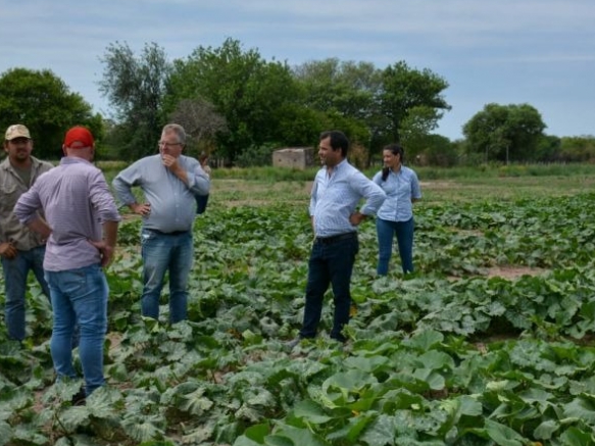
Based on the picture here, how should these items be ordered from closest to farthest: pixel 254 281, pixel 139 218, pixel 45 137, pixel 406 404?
pixel 406 404 < pixel 254 281 < pixel 139 218 < pixel 45 137

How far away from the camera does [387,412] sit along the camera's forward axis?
143 inches

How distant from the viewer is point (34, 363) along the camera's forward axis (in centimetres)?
518

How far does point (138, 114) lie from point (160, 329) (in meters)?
56.9

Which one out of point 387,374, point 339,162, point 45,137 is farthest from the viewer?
point 45,137

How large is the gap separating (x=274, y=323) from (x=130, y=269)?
9.34ft

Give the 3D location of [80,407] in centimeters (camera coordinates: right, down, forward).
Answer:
(-115, 97, 409)

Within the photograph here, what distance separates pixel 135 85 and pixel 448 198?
40.5 m

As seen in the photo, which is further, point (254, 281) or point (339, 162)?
point (254, 281)

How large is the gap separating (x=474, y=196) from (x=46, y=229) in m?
24.2

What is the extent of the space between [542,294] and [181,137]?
3360mm

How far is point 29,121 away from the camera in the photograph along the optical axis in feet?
179

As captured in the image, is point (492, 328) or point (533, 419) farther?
point (492, 328)

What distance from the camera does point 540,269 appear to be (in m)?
10.4

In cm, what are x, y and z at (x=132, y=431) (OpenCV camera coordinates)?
(-83, 105, 390)

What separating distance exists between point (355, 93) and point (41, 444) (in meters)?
77.1

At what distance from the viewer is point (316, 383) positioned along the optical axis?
14.5ft

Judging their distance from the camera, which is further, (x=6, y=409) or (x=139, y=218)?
(x=139, y=218)

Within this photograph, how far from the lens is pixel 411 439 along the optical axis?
3.30 meters

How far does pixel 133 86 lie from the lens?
6113 centimetres

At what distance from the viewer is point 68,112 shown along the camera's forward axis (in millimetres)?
55750

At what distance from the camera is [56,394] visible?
14.2 feet

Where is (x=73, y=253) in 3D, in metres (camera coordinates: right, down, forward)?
(-1.26, 0.17, 4.38)
